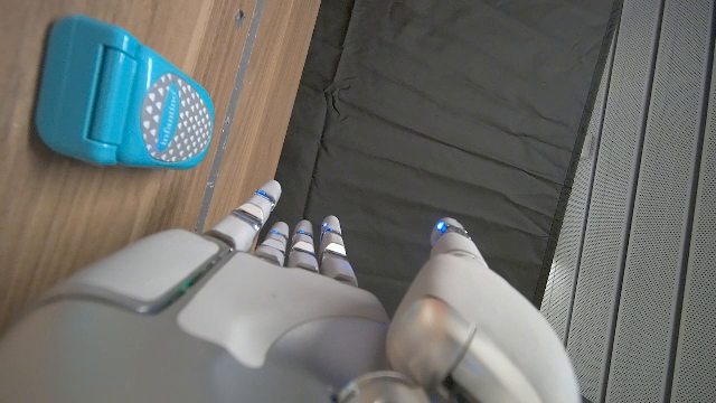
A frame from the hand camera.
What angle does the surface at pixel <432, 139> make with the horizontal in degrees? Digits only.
85
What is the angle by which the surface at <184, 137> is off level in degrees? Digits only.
4
